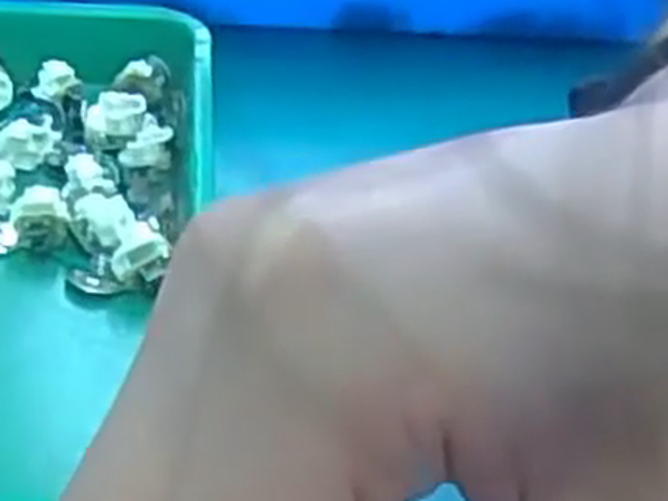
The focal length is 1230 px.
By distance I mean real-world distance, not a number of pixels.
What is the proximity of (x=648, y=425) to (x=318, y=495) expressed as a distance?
42 mm

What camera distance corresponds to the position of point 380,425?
0.130 metres

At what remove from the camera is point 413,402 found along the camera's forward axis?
130 mm

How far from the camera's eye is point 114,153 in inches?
12.83

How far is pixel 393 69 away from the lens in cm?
45.1

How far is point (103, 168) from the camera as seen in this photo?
1.054 feet

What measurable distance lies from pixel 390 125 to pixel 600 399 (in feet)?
1.091

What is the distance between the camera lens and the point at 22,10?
14.47 inches

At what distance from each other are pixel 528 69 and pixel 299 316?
340 millimetres

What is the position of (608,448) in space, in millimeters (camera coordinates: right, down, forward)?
(32, 23, 146)

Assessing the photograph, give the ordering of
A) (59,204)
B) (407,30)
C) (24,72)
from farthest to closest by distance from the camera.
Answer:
(407,30) > (24,72) > (59,204)

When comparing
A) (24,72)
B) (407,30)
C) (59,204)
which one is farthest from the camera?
(407,30)

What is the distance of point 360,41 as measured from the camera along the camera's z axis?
1.441 ft

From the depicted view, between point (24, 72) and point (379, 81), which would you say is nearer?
point (24, 72)

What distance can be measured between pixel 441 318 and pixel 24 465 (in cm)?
15.0

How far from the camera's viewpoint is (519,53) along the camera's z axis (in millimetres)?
448

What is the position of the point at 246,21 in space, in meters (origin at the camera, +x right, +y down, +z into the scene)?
(-0.030, -0.079, 0.423)

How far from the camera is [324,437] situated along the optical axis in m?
0.130

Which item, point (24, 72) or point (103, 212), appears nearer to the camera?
point (103, 212)

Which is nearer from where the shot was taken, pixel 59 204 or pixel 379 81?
pixel 59 204

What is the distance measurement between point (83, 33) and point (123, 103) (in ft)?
0.171

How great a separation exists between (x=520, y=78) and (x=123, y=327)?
0.728 ft

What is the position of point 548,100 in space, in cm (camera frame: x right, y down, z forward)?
(8.0, -5.6, 46.6)
